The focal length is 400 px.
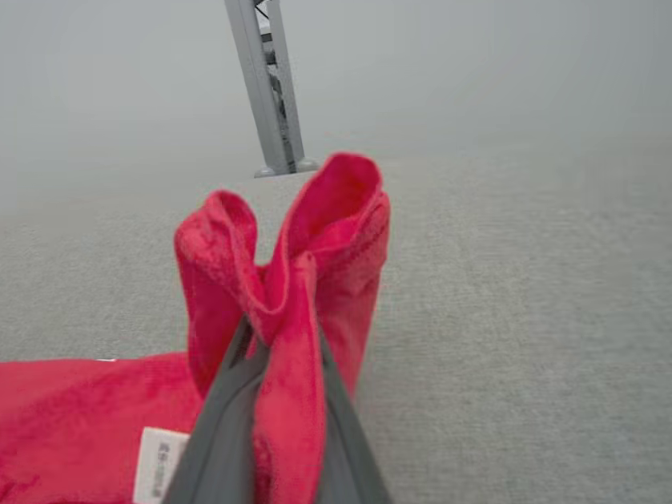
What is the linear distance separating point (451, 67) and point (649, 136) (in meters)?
0.30

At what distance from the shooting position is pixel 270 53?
1.871 ft

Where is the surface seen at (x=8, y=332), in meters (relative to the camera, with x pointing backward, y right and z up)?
(-0.222, -0.211, -0.051)

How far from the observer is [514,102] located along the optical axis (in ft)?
2.04

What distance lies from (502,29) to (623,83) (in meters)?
0.19

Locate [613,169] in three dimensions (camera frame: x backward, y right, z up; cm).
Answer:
(-31.5, 19.7, 5.9)

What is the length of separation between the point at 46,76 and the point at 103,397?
0.61 metres

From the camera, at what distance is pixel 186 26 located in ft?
1.74

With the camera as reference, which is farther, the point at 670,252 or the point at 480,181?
the point at 480,181

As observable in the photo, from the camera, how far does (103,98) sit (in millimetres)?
583

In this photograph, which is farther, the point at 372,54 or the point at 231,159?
the point at 231,159

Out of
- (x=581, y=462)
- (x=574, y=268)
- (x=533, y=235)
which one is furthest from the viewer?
(x=533, y=235)

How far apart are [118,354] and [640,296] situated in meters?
0.27

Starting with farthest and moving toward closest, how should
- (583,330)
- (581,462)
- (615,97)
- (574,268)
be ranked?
(615,97) > (574,268) > (583,330) > (581,462)

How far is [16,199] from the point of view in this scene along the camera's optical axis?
27.12 inches

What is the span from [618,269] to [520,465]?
0.13 meters

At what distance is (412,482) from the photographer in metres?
0.15

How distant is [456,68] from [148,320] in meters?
0.55

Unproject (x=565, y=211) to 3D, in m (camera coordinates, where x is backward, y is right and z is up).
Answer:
(-0.276, 0.144, 0.025)

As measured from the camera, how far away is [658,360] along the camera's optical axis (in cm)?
18.7

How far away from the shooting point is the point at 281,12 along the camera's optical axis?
0.54 metres

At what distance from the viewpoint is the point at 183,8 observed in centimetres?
51.7

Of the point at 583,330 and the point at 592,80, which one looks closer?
the point at 583,330
